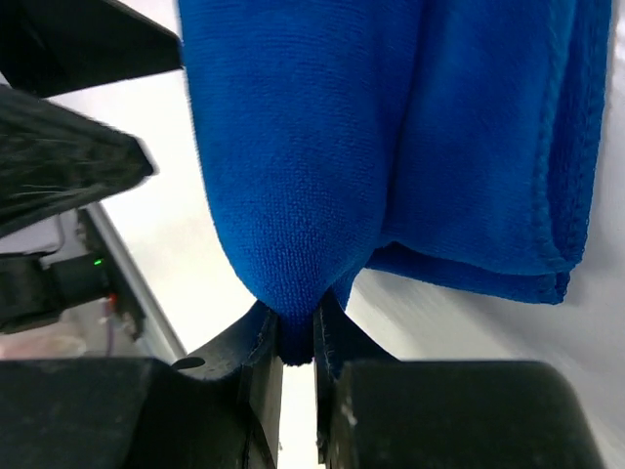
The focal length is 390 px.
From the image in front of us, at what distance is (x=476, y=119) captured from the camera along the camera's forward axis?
0.378 feet

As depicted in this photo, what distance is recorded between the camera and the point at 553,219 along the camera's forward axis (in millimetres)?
107

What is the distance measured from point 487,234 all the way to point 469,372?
9.1 centimetres

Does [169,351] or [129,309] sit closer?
[169,351]

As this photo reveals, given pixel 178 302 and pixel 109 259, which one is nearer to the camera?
pixel 178 302

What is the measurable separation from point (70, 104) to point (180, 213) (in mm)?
289

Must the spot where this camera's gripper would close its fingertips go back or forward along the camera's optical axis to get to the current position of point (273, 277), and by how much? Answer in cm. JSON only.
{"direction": "back", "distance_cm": 3.9}

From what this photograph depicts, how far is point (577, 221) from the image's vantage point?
0.347 feet

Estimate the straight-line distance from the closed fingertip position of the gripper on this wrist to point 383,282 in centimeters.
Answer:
4.5

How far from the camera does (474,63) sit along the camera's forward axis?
0.11m

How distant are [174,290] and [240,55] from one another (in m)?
0.31

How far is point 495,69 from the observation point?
0.11 metres

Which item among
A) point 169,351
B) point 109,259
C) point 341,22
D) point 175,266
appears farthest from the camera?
point 109,259

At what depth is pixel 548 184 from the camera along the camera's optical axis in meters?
0.11

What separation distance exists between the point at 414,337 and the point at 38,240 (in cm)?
49.0

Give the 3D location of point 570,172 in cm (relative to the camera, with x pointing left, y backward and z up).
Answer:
(-7.0, -10.5, 1.8)

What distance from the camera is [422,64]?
121 millimetres

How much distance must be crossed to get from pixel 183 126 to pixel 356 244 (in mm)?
210

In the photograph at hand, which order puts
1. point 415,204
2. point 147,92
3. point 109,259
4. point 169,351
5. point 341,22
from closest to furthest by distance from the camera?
1. point 341,22
2. point 415,204
3. point 147,92
4. point 169,351
5. point 109,259

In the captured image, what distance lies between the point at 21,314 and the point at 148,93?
0.971 ft

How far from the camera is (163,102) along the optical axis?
29.1 cm

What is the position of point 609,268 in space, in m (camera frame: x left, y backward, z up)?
(-0.086, -0.111, -0.009)

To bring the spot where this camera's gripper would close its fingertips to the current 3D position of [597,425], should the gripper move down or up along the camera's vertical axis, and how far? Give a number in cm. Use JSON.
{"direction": "down", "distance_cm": 4.2}

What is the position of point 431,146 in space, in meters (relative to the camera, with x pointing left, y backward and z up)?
(-0.037, -0.123, 0.029)

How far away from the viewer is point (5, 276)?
1.355ft

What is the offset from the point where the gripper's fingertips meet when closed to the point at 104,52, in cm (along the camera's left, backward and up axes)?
(8.3, -1.1, 9.7)

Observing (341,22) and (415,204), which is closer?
(341,22)
